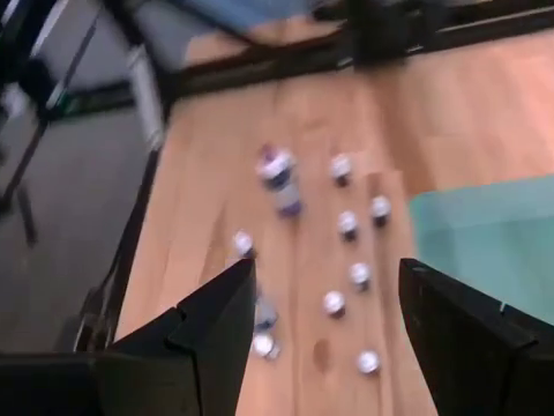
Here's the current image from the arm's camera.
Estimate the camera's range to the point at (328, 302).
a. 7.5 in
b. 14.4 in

b. 14.4 in

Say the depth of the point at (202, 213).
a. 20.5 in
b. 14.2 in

a. 20.5 in

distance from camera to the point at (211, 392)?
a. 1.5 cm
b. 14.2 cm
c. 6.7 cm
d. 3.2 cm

c. 6.7 cm

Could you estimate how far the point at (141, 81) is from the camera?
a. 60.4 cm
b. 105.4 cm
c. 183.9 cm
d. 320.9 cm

a. 60.4 cm

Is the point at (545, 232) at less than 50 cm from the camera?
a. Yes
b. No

a. Yes

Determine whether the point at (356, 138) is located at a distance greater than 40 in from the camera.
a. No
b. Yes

a. No

